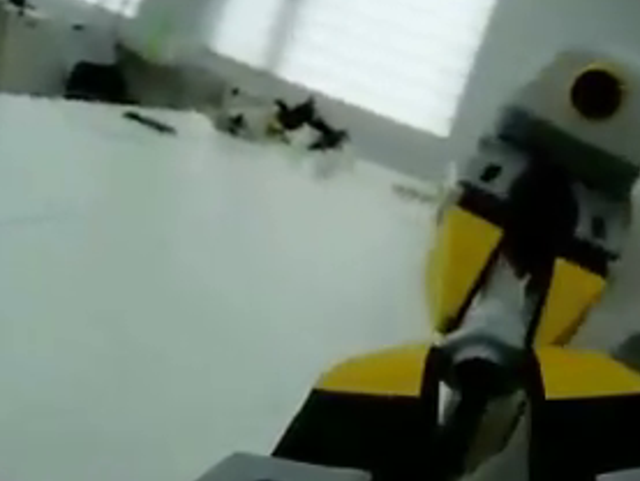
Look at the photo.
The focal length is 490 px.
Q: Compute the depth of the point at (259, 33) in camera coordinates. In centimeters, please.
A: 253.1 cm
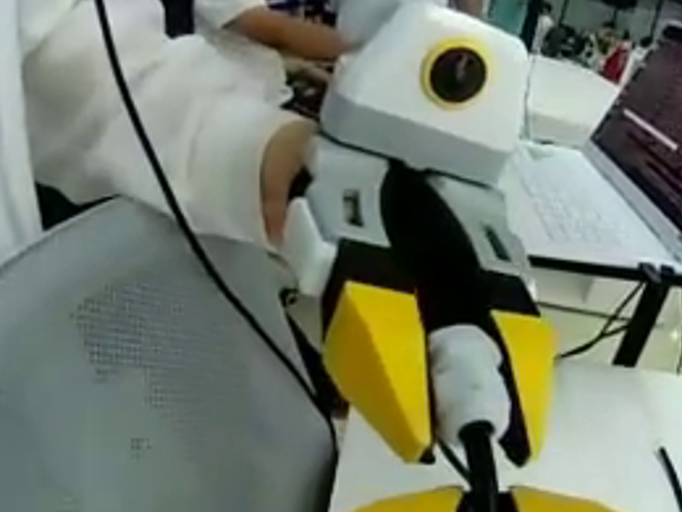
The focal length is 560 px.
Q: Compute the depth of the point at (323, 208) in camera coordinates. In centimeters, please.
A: 17.4 cm
